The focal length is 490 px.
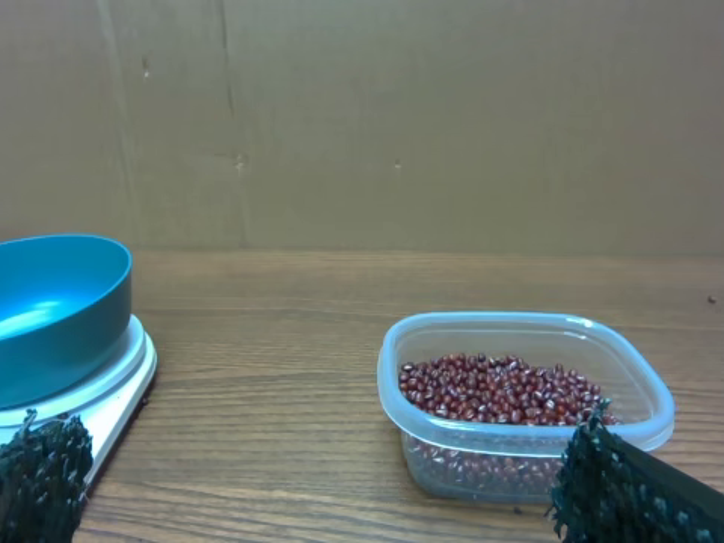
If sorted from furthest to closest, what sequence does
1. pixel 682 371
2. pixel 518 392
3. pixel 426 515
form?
1. pixel 682 371
2. pixel 518 392
3. pixel 426 515

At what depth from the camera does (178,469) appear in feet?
1.028

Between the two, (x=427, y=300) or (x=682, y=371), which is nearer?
(x=682, y=371)

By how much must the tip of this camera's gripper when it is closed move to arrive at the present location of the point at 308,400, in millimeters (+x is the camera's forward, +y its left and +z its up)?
(281, 35, -65)

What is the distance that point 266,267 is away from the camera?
58.4 centimetres

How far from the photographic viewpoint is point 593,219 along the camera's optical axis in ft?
2.012

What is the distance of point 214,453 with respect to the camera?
32.6 centimetres

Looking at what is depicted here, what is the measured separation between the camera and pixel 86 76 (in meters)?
0.545

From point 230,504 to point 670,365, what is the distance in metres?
0.366

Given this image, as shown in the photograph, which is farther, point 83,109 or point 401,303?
point 83,109

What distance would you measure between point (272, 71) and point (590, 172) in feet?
1.264

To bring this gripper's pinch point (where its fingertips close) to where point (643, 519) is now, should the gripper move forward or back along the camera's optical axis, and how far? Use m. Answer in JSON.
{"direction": "back", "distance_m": 0.019}

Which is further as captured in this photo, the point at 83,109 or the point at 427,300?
the point at 83,109

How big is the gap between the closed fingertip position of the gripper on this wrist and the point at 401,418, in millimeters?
177

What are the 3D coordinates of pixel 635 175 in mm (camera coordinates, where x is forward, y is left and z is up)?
(589, -318, 112)

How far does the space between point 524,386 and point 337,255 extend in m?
0.339

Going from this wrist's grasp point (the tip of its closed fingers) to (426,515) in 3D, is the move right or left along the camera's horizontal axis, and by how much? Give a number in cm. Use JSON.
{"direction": "right", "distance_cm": 4.3}

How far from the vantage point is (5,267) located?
0.386 m

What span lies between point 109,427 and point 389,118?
16.66 inches

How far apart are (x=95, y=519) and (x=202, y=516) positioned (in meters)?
0.064

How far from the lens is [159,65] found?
54.0 centimetres

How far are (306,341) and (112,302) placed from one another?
17.6cm

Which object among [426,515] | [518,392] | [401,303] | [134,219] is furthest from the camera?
[134,219]

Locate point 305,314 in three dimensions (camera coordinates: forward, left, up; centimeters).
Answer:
(49.0, 5.8, -4.3)

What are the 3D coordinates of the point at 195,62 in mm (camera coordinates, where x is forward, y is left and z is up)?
(538, 188, 236)

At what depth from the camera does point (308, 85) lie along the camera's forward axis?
54.8 centimetres

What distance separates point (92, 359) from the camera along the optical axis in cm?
32.3
